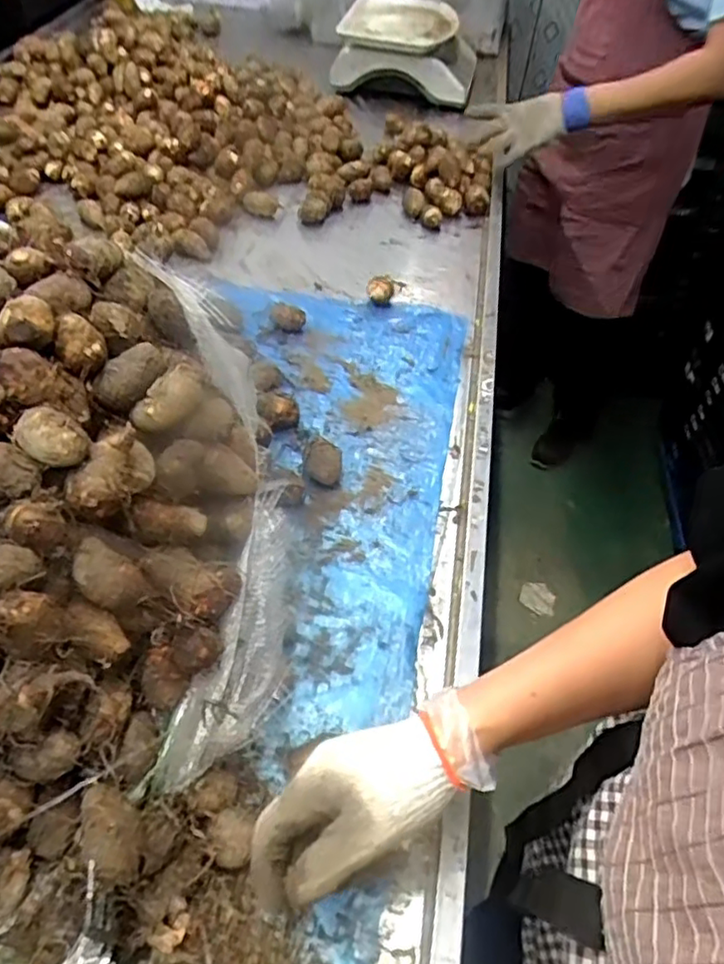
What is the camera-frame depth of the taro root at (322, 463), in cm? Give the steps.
Edge pixels: (322, 438), (322, 488)
Actual size across the view: about 5.5 cm
Size in pixels = 488 - 438 = 50 px
Focal length: about 640 px
Depth = focal length * actual size / size in pixels = 640 * 5.5 / 50 = 70.4 cm
